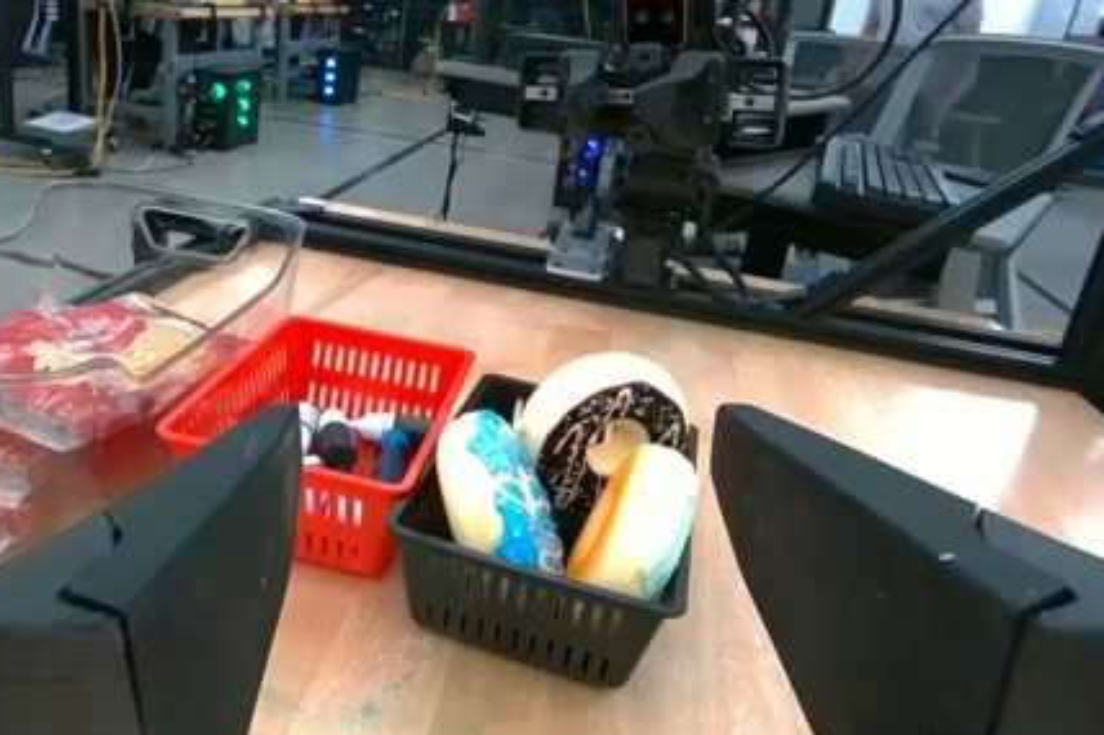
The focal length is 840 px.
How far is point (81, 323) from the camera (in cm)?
45.8
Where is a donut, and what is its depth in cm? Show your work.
Location: (638, 527)
Edge pixels: (596, 502), (685, 543)
Size in pixels = sqrt((685 - 596)**2 + (543 - 502)**2) = 98 px
True size ~ 3.7 cm
Distance = focal length * true size / size in pixels = 840 * 3.7 / 98 = 31.7 cm
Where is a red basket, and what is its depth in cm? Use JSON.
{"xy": [339, 367], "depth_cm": 48.4}
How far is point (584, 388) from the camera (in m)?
0.37
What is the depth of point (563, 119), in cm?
60.6
